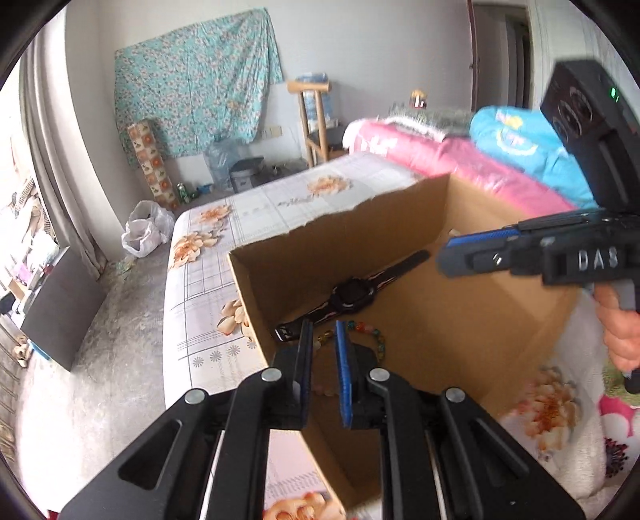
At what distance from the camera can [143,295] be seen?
1.020 metres

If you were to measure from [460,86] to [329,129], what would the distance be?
2178mm

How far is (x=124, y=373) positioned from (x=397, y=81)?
2.825 metres

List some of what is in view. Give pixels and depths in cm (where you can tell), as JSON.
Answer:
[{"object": "open cardboard box", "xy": [440, 320], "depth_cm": 25.7}, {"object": "wooden chair", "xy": [316, 120]}, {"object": "black wristwatch", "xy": [352, 297], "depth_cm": 27.9}, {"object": "multicoloured bead bracelet", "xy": [370, 332]}, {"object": "plastic bag", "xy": [146, 232], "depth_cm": 121.9}]

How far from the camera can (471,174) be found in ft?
1.490

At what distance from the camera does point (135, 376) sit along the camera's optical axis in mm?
705

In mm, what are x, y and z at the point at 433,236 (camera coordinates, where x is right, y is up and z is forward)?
(173, 52, 347)

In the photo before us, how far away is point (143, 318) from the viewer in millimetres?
915

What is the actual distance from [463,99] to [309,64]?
1847mm

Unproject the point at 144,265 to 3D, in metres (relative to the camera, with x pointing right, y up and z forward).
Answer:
(-1.047, 0.027, 1.191)

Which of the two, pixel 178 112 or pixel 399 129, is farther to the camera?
pixel 178 112

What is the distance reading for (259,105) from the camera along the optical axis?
4.994ft

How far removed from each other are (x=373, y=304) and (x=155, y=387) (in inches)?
34.20

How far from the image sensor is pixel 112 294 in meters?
1.048

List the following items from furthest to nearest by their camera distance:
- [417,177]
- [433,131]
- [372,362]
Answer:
[433,131] > [417,177] > [372,362]

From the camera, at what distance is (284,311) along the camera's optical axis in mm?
281

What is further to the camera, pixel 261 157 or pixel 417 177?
pixel 261 157

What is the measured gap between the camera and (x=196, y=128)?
146.9 centimetres
